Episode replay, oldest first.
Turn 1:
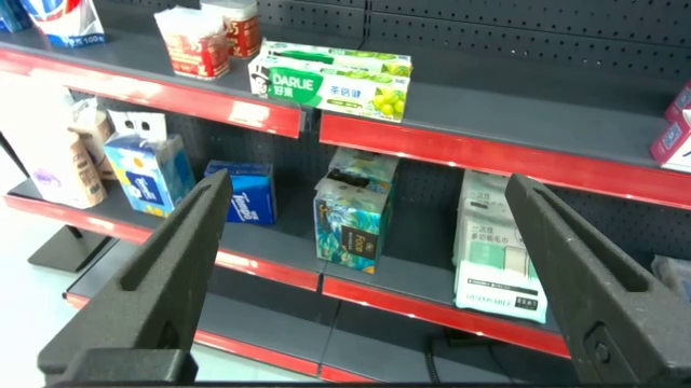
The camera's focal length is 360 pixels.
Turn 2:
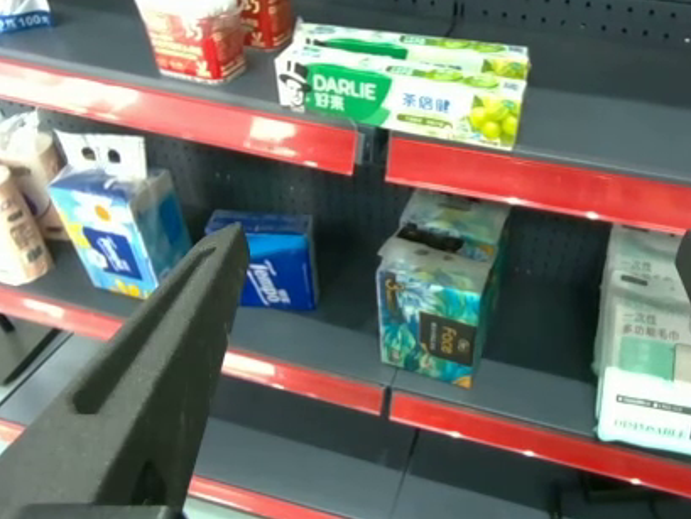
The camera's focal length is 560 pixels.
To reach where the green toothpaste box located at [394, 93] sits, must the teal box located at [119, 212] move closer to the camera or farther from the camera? Closer
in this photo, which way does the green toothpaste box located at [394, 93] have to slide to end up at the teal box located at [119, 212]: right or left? Left
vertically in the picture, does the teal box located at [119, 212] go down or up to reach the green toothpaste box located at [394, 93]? Up
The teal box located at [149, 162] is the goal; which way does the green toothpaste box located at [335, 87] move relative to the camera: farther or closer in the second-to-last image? Farther
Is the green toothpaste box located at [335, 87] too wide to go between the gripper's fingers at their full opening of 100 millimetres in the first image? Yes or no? No
